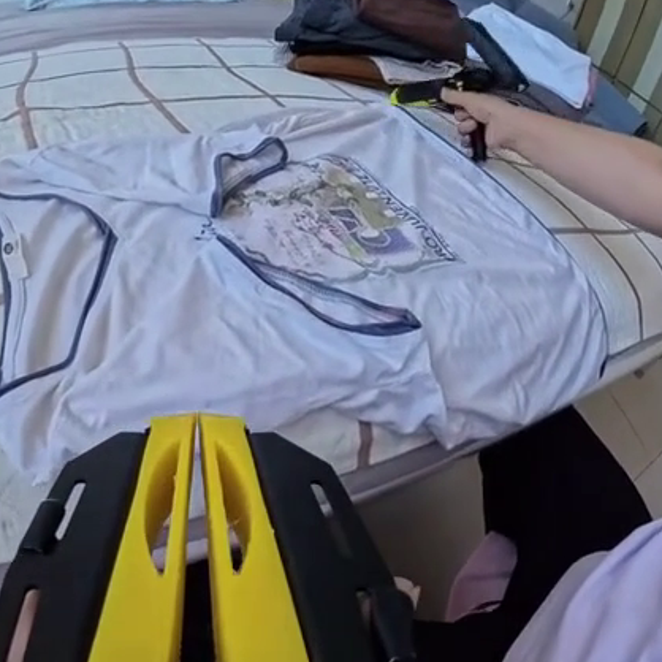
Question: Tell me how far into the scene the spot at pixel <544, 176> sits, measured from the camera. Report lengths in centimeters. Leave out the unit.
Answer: 76.5

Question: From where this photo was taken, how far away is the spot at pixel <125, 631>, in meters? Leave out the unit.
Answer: 0.054

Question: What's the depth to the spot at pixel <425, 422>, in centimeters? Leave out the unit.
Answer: 34.2

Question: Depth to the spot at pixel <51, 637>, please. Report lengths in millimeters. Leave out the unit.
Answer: 47

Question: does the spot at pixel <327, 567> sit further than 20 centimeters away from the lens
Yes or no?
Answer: no

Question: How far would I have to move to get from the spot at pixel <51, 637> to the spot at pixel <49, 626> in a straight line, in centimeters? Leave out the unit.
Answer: 0.2

